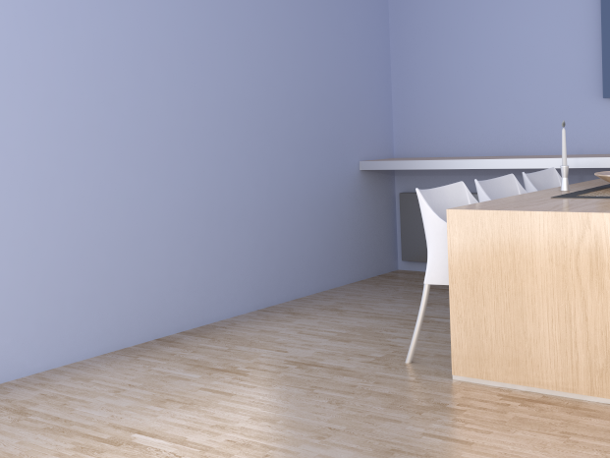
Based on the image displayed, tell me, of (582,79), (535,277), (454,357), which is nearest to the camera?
(535,277)

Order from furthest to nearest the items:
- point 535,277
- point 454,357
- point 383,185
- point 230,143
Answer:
point 383,185, point 230,143, point 454,357, point 535,277

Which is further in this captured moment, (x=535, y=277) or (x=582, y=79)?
(x=582, y=79)

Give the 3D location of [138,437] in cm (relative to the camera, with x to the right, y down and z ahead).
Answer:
(-59, 74, 315)

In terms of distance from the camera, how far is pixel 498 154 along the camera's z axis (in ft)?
19.6

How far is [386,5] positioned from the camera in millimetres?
6332

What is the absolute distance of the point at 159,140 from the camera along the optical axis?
4623 mm

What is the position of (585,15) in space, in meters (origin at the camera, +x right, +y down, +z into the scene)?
(1.79, -1.36, 5.48)

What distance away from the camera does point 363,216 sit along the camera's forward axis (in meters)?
6.18

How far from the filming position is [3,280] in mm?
3920

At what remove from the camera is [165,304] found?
4.70 m

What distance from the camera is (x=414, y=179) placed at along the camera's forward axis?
21.0ft

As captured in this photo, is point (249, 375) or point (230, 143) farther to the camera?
point (230, 143)

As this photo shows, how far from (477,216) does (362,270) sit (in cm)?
270

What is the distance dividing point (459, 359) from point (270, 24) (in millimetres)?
2583

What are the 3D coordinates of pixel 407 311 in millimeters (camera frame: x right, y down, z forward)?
(594, 474, 5092)

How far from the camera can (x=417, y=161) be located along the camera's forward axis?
5.83m

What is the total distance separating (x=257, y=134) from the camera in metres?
5.25

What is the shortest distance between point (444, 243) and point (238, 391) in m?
1.09

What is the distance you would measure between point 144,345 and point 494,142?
9.30ft

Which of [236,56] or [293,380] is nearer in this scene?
[293,380]

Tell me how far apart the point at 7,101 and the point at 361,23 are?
116 inches

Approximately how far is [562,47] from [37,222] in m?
3.49
